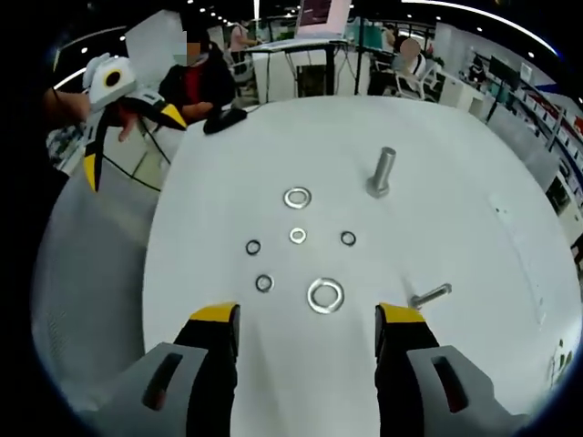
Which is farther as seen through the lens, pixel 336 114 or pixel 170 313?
pixel 336 114

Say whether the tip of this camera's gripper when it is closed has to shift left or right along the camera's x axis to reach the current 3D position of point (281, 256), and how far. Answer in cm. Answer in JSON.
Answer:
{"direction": "left", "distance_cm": 2.2}

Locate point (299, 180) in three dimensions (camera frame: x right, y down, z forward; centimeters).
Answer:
(0.1, -5.9, 26.4)

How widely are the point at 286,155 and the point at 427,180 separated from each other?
237mm

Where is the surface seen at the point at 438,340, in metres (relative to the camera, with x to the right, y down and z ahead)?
(0.145, 0.121, 0.132)

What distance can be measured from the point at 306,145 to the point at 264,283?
24.0 cm

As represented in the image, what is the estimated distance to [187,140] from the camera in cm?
37.0

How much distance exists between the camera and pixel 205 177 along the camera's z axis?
28.2cm

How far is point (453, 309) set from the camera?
5.79 inches

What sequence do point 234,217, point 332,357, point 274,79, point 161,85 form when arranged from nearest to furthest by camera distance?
point 332,357 < point 234,217 < point 161,85 < point 274,79

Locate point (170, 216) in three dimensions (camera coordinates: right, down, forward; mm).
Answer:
(-189, -10, 241)

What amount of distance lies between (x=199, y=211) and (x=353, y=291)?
0.22 m

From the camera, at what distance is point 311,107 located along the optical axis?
414 millimetres

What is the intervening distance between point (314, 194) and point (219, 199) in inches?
5.18

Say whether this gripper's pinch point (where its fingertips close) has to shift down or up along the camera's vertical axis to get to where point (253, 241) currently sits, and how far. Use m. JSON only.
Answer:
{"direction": "up", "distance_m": 0.041}

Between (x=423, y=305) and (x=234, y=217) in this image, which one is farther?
(x=234, y=217)

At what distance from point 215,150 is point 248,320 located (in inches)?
12.00

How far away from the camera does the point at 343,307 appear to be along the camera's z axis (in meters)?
0.17

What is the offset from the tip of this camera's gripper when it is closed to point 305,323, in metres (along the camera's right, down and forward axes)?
(0.002, 0.030, 0.034)

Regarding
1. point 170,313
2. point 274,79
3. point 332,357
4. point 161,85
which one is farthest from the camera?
point 274,79

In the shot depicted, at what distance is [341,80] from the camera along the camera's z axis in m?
1.55

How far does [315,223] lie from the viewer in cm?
22.2

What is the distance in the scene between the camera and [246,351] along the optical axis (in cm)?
14.5

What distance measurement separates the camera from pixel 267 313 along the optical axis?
0.547ft

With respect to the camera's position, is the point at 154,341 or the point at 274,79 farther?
the point at 274,79

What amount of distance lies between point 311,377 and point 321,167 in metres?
0.26

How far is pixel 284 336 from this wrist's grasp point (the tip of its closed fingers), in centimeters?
5.2
